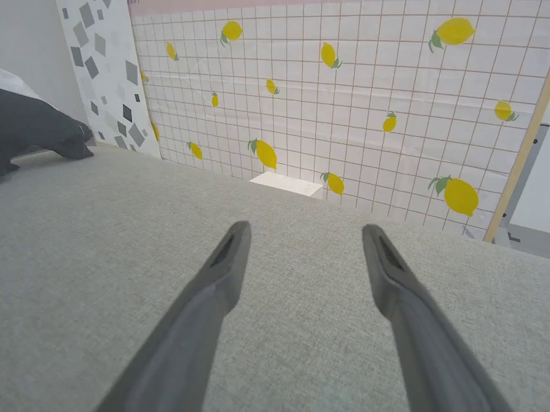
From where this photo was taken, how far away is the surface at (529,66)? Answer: About 50.7 centimetres.
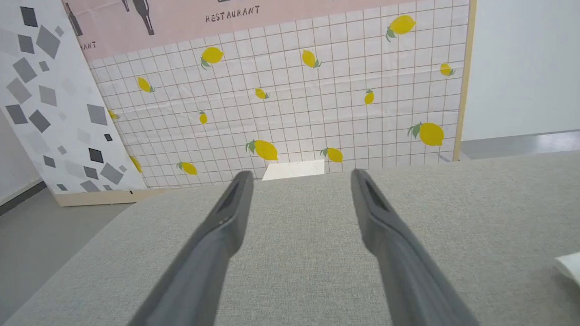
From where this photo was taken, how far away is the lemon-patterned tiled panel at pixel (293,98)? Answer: About 87.7 centimetres.
